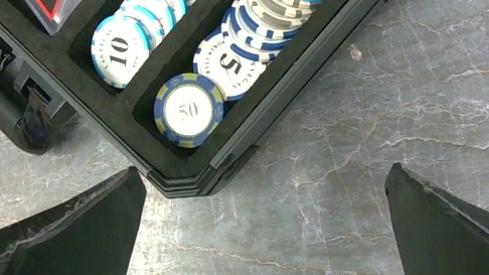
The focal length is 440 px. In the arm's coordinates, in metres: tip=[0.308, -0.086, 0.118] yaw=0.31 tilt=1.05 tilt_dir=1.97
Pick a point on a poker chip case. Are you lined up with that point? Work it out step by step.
Poker chip case: pixel (34, 94)
Spot straight below the gripper: (294, 185)
Error right in the image ≈ -0.141 m
Error up in the image ≈ 0.051 m
Image right, in the arm's axes = (cos(yaw), sin(yaw)) = (cos(0.31), sin(0.31)) = (0.952, 0.305)
Image up, in the arm's axes = (-sin(yaw), cos(yaw)) = (-0.305, 0.952)
Move = error right × image right + error up × image up = -0.141 × (0.952, 0.305) + 0.051 × (-0.305, 0.952) = (-0.150, 0.006) m
Goal = tip + move = (0.308, -0.086) + (-0.150, 0.006) = (0.158, -0.080) m
Length of the move = √((-0.150)² + 0.006²) = 0.150 m
Lined up (within 0.02 m)? 0.150 ≥ 0.02, so no
